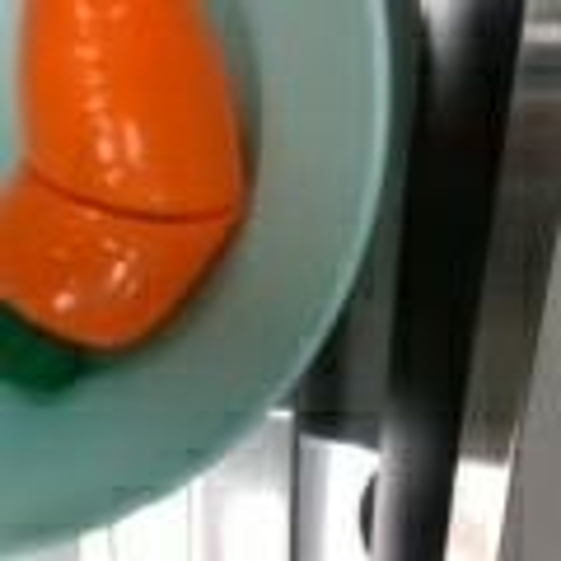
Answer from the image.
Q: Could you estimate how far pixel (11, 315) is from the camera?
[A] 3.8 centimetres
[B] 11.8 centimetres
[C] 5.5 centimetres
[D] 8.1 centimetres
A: B
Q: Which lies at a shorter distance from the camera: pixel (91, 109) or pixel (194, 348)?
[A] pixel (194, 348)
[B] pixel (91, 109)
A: B
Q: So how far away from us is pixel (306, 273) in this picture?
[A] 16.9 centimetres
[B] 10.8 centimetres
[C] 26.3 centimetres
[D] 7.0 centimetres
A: B
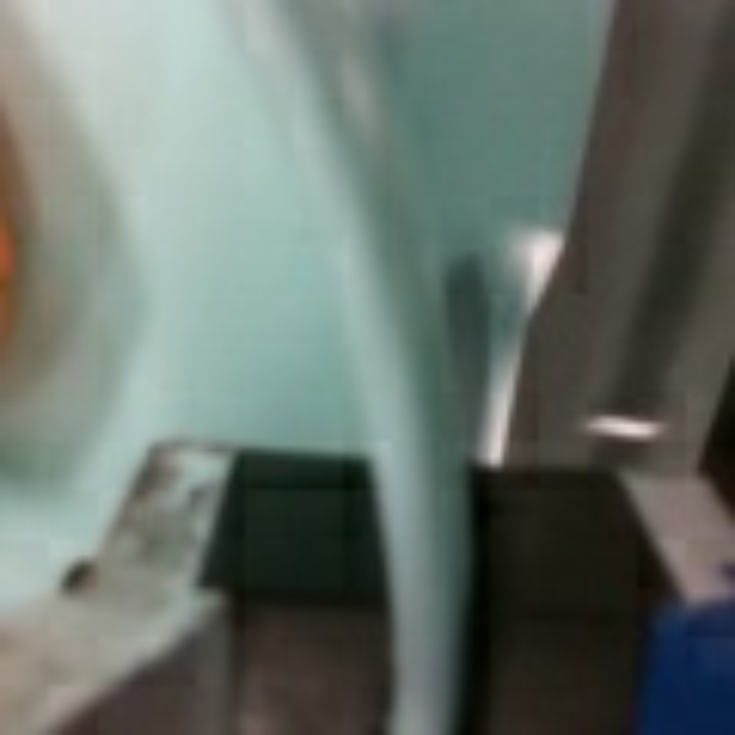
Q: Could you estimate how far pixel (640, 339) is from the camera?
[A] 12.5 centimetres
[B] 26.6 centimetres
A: A
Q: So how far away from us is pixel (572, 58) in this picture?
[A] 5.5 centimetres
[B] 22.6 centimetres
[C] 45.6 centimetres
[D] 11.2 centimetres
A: D
